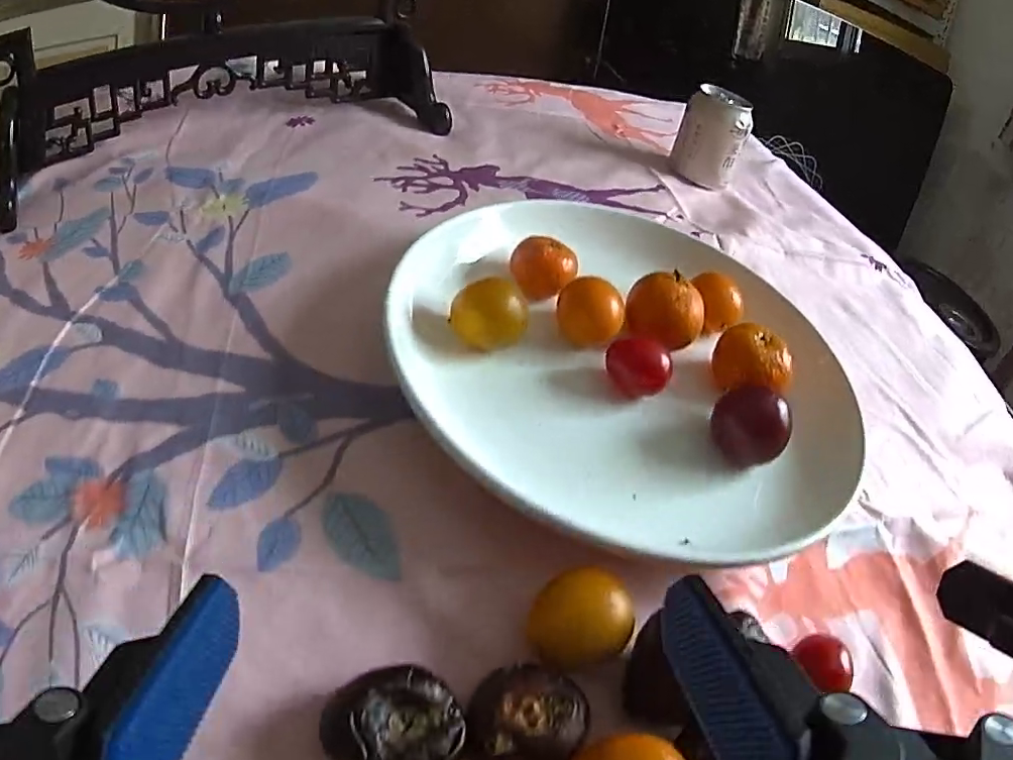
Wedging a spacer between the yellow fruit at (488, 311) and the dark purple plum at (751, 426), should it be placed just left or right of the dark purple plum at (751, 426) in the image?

Left

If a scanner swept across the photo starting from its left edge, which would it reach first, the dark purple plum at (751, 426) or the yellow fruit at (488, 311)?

The yellow fruit

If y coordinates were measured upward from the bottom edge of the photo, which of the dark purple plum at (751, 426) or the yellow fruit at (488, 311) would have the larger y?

The yellow fruit

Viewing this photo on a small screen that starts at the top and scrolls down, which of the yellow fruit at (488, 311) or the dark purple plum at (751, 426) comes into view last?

The dark purple plum

